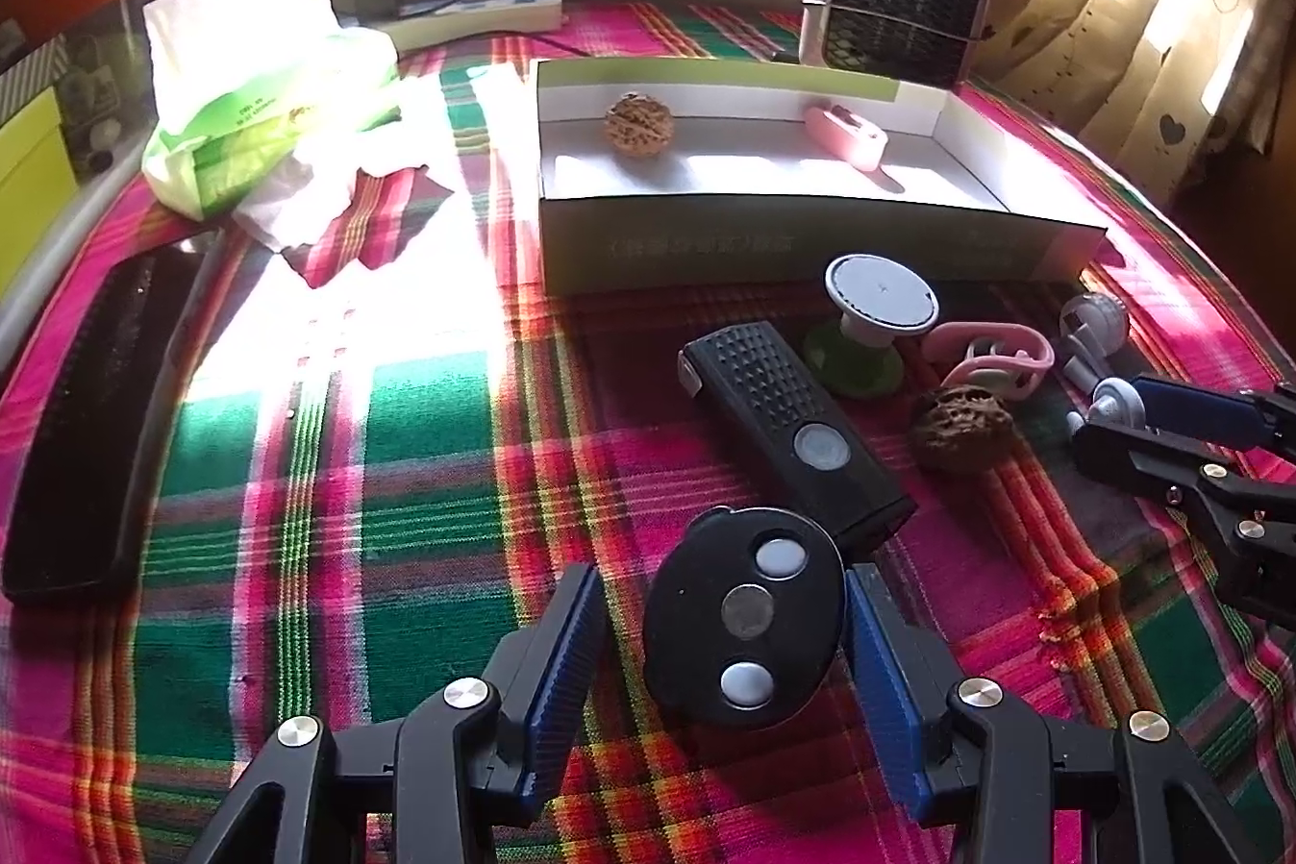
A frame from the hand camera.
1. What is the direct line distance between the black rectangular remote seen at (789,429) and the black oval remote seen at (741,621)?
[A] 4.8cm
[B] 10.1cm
A
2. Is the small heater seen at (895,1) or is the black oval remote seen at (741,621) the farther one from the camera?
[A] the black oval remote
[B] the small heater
B
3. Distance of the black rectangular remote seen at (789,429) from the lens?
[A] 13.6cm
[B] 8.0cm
A
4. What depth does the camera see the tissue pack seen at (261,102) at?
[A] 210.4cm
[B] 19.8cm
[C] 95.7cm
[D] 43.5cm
B
